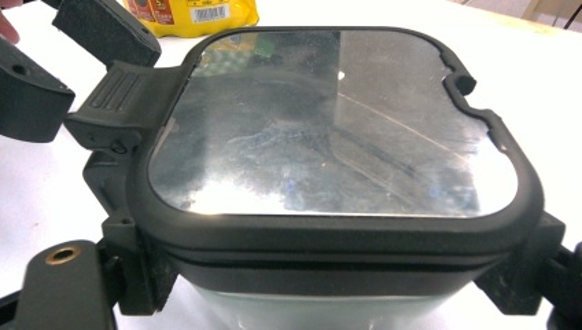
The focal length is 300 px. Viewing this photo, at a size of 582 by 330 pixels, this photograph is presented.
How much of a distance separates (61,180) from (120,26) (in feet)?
0.323

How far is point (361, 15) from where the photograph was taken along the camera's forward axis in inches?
12.00

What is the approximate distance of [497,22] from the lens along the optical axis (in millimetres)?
288

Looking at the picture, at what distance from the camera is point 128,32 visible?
0.389 feet

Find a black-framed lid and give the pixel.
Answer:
[330,124]

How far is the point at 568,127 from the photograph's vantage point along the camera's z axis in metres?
0.189

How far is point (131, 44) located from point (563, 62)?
31.0 cm

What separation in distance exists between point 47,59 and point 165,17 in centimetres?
10.9

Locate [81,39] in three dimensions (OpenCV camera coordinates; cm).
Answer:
(-8.8, -5.3, 12.4)

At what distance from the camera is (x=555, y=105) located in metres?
0.203

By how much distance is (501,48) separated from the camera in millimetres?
255

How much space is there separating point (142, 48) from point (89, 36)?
2.8 cm

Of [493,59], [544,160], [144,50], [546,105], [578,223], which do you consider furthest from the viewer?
[493,59]

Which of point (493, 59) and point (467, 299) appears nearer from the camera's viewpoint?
point (467, 299)

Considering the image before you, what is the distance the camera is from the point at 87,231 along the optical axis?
5.68 inches

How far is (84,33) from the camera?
0.123 m

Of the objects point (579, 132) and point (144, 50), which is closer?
point (144, 50)

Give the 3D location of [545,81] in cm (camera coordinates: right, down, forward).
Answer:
(19.1, -6.2, 22.1)
